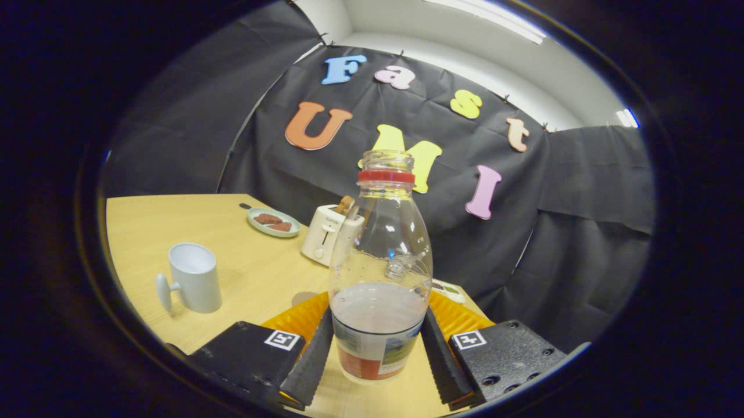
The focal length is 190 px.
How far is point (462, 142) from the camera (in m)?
0.843
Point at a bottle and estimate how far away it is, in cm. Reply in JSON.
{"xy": [381, 259], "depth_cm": 8.8}
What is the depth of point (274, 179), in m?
0.790
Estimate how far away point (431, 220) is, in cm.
82.4
